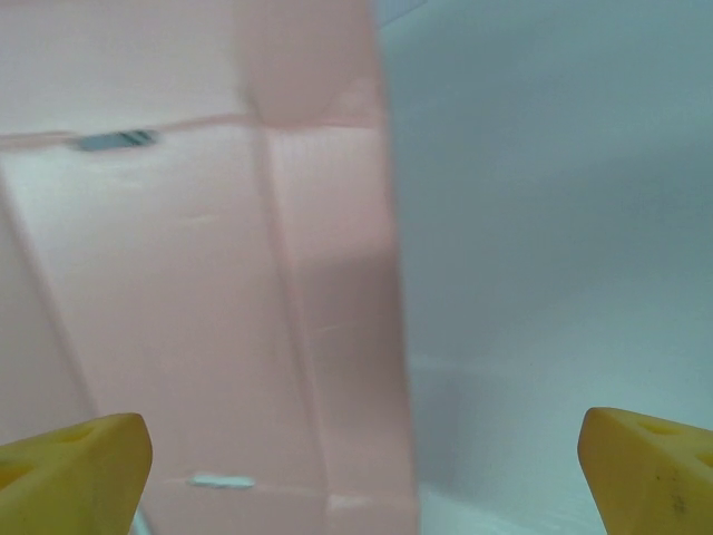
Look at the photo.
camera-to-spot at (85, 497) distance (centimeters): 7.4
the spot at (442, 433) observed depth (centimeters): 24.9
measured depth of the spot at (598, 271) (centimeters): 22.9
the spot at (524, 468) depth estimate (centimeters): 21.4
